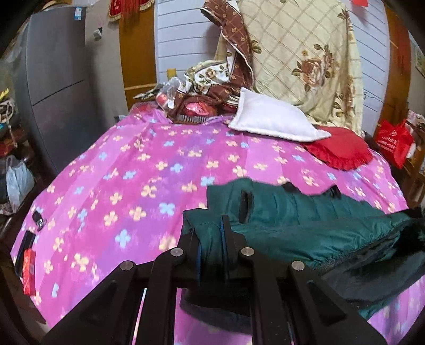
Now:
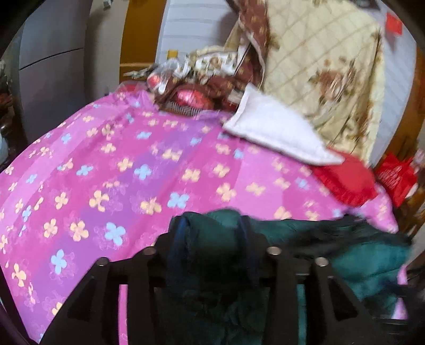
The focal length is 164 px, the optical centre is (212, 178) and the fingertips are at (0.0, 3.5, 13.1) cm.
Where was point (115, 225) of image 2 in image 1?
[166, 204]
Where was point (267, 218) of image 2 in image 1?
[271, 184]
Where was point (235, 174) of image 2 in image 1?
[244, 158]
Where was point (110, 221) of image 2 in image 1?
[162, 202]
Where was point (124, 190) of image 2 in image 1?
[167, 181]
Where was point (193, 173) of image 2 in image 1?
[214, 163]
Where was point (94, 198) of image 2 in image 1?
[144, 191]
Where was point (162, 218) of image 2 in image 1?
[199, 193]
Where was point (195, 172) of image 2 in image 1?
[215, 162]
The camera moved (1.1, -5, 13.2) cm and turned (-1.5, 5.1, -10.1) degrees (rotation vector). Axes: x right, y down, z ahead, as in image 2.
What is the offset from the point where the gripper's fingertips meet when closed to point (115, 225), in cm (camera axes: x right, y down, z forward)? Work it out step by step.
Match in image 1: (166, 204)
Lens distortion: too large to triangulate
Depth by eye ≈ 22.5 cm
Right of the camera ≈ -15.9 cm
Down from the camera ≈ 7.8 cm
Offset = (right, down, depth) − fingertips = (-15.9, 7.8, 22.5) − (0.0, 3.5, 13.1) = (-15.9, 4.3, 9.4) cm
Between the fingers? no
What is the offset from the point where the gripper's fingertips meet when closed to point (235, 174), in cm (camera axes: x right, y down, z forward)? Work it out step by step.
Match in image 1: (244, 158)
Lens distortion: too large to triangulate
Depth by eye ≈ 38.1 cm
Right of the camera = (x − centre x) × depth ÷ focal length = (235 − 212) × 38.1 ÷ 164 = 5.3 cm
Down from the camera = (y − centre y) × depth ÷ focal length = (174 − 178) × 38.1 ÷ 164 = -0.9 cm
Offset = (right, down, depth) − fingertips = (5.3, -0.9, 38.1) − (0.0, 3.5, 13.1) = (5.3, -4.4, 25.0) cm
Between the fingers? no
